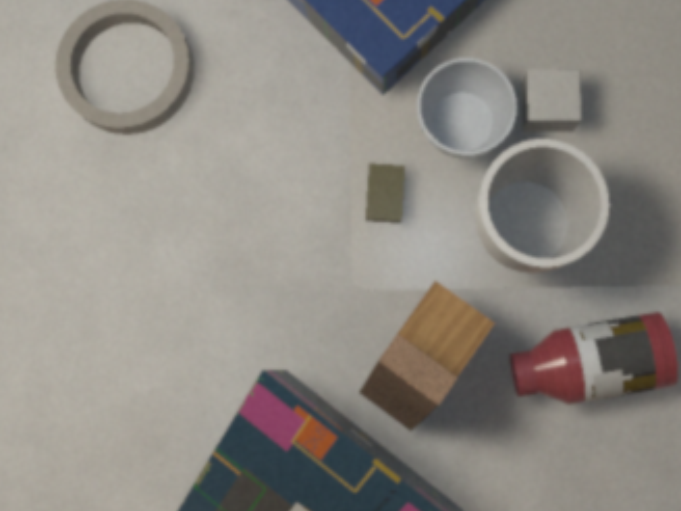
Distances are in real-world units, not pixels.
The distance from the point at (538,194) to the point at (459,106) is 9 cm.
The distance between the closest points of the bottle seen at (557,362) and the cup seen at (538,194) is 4 cm.
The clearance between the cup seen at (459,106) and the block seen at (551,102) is 1 cm.
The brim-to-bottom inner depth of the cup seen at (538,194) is 10 cm.
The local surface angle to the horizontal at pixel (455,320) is 0°.
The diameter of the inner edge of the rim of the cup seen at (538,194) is 7 cm.
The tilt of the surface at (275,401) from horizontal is 48°.
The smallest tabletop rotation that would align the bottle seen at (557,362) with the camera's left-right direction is 9°.
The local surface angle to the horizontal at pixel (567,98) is 0°.
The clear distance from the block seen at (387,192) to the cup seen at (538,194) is 5 cm.
